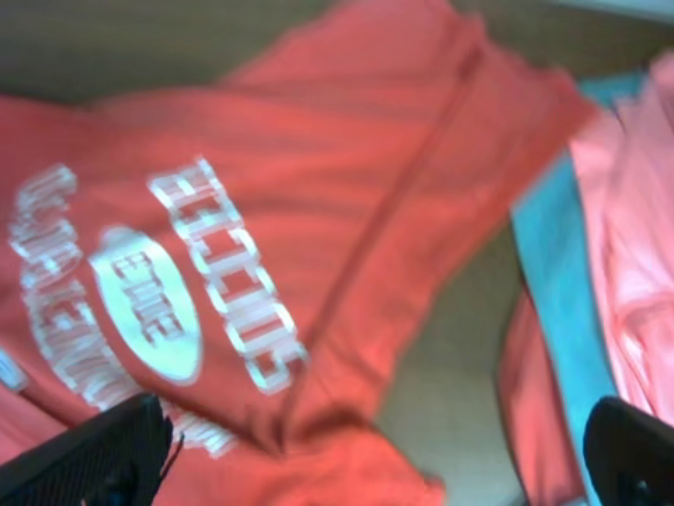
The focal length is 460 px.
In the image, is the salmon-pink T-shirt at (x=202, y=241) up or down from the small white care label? up
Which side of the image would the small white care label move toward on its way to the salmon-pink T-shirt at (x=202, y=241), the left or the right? right
